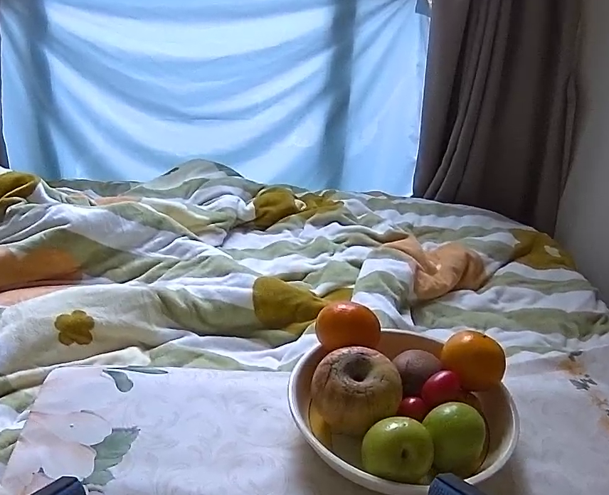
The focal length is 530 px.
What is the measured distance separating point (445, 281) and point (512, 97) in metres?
0.74

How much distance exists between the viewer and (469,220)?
1341mm

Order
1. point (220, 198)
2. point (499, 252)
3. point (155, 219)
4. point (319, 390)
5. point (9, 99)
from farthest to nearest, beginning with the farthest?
point (9, 99) → point (220, 198) → point (499, 252) → point (155, 219) → point (319, 390)

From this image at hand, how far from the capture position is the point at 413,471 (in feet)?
1.11

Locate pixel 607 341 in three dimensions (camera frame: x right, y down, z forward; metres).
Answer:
(0.579, 0.146, 0.880)

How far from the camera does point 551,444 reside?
420mm

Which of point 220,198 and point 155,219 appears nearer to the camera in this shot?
point 155,219

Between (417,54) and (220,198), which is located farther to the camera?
(417,54)

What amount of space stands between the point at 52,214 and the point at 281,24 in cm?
89.6

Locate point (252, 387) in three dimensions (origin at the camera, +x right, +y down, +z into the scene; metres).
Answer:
(-0.046, 0.125, 0.460)

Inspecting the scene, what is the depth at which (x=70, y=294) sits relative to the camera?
32.27 inches

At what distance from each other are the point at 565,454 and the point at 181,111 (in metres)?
1.41

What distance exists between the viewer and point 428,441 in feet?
1.16

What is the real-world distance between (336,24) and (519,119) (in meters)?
0.59

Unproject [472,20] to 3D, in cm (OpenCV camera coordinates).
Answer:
(46.6, -64.8, 133.8)

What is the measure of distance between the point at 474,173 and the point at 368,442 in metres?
1.31

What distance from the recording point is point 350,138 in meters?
1.64

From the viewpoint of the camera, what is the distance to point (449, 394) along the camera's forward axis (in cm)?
40.3

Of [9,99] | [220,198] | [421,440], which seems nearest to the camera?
[421,440]

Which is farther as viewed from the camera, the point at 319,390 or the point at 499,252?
the point at 499,252

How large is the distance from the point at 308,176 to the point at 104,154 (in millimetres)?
637

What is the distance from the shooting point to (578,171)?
4.467 ft

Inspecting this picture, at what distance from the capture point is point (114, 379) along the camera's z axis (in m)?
0.46
